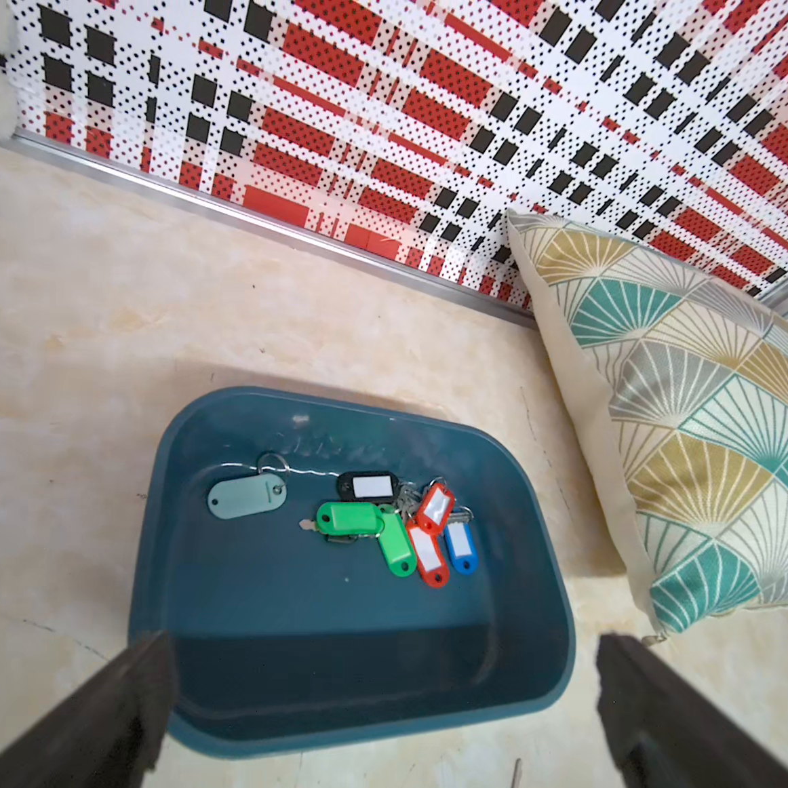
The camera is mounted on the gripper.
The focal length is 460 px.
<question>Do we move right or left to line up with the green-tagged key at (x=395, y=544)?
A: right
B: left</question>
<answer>A</answer>
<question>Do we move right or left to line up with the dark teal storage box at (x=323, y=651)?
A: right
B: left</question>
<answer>B</answer>
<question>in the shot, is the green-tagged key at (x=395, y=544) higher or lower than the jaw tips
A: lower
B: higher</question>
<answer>B</answer>
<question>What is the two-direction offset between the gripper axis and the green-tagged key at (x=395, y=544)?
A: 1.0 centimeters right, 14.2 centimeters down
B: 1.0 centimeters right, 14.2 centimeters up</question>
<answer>A</answer>
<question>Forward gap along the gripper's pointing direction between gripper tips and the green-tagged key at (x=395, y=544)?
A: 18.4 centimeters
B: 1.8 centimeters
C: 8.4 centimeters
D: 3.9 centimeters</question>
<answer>A</answer>
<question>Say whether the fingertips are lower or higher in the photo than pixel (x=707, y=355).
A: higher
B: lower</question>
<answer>B</answer>
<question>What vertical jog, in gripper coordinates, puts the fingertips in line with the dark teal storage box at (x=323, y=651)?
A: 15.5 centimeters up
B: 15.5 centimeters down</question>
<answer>B</answer>
